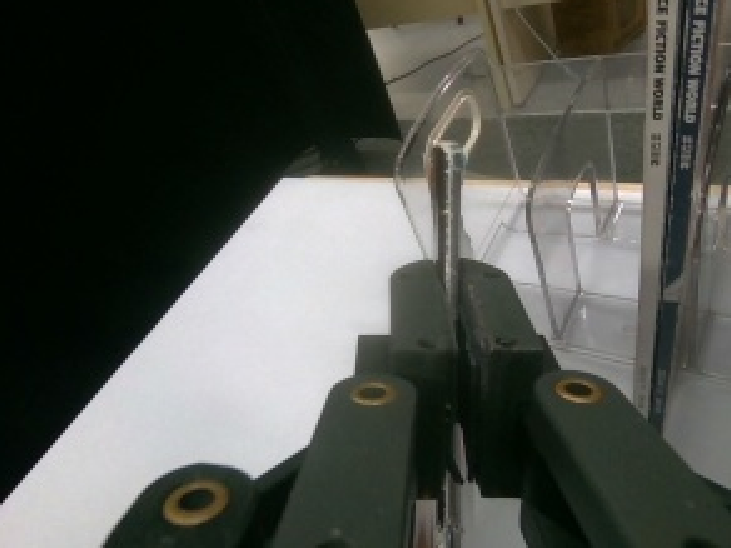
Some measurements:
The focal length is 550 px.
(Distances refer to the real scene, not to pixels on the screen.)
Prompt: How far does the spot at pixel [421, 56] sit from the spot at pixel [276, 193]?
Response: 188.0 centimetres.

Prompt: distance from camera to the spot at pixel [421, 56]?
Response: 228.6 centimetres.

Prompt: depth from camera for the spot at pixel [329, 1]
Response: 140.7 centimetres.

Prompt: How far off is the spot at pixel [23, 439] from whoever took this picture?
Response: 127.2 centimetres.

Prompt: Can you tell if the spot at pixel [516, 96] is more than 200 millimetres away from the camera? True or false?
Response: True.

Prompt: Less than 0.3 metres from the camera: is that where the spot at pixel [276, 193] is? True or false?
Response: False.

